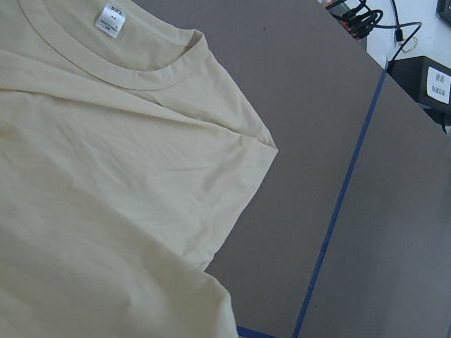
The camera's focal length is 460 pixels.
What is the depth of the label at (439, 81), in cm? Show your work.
Actual size ~ 5.2 cm
Edge pixels: (439, 71), (439, 101)
Apparent size = 101 - 71 = 30 px
Depth = focal length * actual size / apparent size = 460 * 5.2 / 30 = 79.7 cm
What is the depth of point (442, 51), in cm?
93.7
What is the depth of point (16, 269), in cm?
26.2
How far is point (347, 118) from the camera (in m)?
0.617
